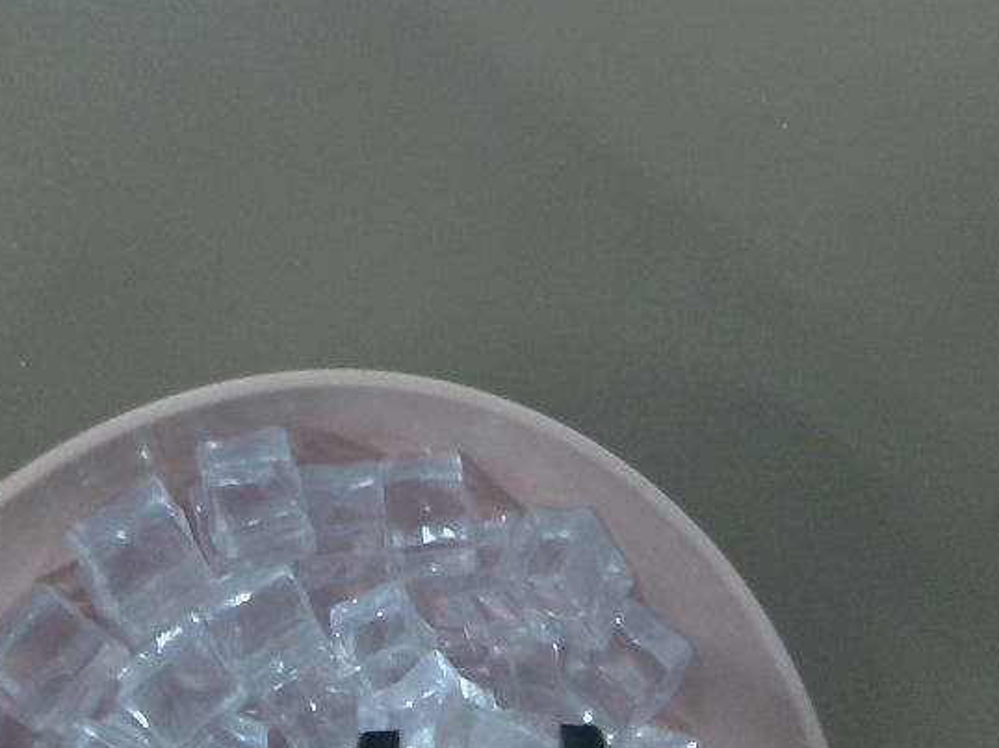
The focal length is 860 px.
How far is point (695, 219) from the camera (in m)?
0.312
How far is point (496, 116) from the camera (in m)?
0.306
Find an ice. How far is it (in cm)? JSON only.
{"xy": [143, 568], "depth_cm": 19.4}
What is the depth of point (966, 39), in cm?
36.0
